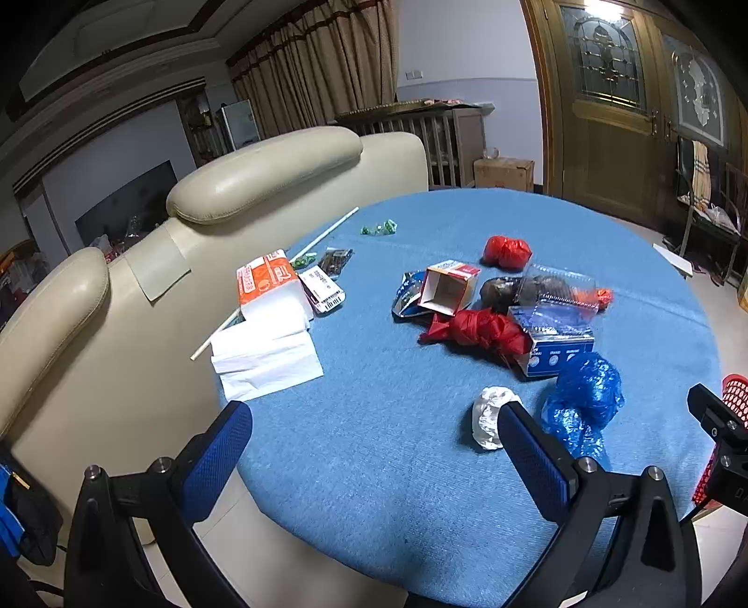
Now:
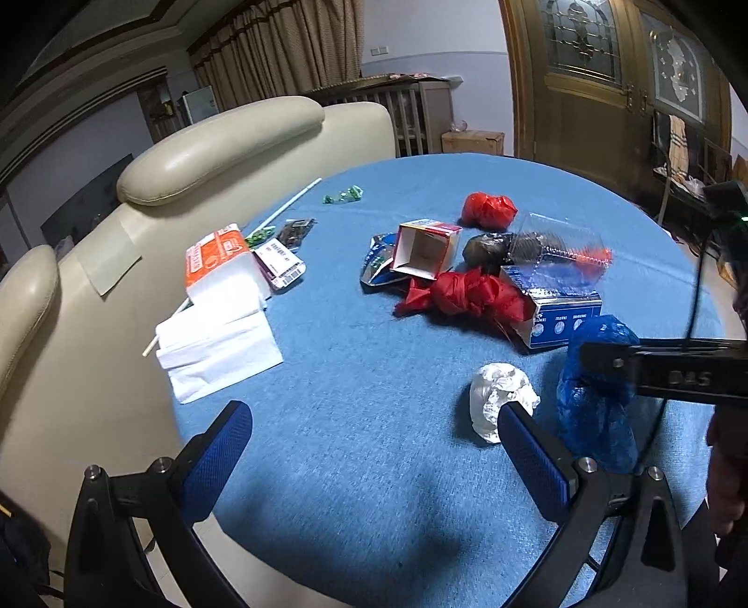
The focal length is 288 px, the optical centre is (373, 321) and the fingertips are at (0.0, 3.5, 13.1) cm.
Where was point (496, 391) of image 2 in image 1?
[489, 407]
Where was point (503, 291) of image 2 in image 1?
[508, 328]
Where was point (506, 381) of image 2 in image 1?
[497, 400]
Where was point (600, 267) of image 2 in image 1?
[591, 310]
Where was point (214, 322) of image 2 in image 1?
[264, 338]
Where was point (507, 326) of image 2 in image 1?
[510, 357]
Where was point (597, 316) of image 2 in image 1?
[586, 352]
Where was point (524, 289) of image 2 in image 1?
[525, 327]
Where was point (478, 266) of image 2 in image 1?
[489, 306]
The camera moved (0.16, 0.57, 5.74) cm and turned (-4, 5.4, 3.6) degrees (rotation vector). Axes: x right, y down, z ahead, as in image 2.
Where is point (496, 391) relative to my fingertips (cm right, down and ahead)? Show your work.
Match in image 1: (489, 407)
Lens distortion: too large to triangulate
Depth by eye ≈ 15.4 cm
Right of the camera ≈ 7.2 cm
Down from the camera ≈ 4.1 cm
Offset = (right, down, depth) - fingertips = (7.2, 4.1, 15.4) - (0.0, 3.5, 13.1) = (7.2, 0.6, 2.3) cm
Between the fingers? no
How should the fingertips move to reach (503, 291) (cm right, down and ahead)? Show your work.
Match in image 1: (508, 328)
Lens distortion: too large to triangulate
Depth by eye ≈ 21.7 cm
Right of the camera ≈ 10.6 cm
Down from the camera ≈ -2.5 cm
Offset = (right, down, depth) - fingertips = (10.6, -2.5, 21.7) - (0.0, 3.5, 13.1) = (10.6, -6.0, 8.6) cm
Between the fingers? no
